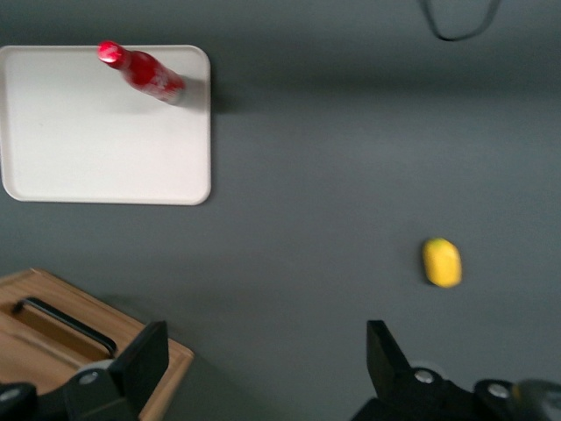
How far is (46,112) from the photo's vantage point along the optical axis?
59.0 cm

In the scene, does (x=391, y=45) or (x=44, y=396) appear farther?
(x=391, y=45)

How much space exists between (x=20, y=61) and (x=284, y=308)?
633 millimetres

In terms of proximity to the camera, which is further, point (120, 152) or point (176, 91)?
point (120, 152)

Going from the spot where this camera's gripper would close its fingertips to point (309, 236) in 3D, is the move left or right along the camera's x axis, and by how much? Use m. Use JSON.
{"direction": "right", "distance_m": 0.054}

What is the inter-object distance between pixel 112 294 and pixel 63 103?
13.85 inches

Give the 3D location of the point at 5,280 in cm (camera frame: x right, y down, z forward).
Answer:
(-46.6, 11.6, 55.9)

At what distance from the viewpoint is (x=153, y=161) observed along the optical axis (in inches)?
23.24

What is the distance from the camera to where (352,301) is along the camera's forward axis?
60.6cm

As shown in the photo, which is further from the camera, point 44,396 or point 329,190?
point 329,190

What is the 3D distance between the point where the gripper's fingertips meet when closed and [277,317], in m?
0.482

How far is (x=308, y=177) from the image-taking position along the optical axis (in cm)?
58.3

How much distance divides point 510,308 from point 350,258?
0.301 metres

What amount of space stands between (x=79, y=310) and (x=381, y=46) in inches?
26.71

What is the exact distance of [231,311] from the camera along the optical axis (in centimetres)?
61.8

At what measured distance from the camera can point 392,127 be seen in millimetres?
568

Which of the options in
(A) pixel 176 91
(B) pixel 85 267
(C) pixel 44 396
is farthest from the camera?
(B) pixel 85 267

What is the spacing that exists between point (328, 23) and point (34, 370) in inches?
26.04

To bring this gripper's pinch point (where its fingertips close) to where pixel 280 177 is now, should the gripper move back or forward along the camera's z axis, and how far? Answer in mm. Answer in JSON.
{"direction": "forward", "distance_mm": 430}

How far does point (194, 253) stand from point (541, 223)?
60.9cm

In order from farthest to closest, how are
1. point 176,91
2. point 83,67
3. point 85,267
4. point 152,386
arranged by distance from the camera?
point 85,267, point 83,67, point 176,91, point 152,386

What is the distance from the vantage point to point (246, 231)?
23.59 inches

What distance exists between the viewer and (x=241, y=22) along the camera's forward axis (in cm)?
55.7

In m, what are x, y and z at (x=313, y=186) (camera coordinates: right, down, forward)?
(0.049, -0.042, 0.585)

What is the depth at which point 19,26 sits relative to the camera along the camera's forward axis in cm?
57.4

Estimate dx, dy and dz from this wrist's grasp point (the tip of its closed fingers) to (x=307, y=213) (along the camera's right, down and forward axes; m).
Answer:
(0.049, -0.049, 0.436)

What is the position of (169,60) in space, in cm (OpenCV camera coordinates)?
(-19.5, -25.4, 56.9)
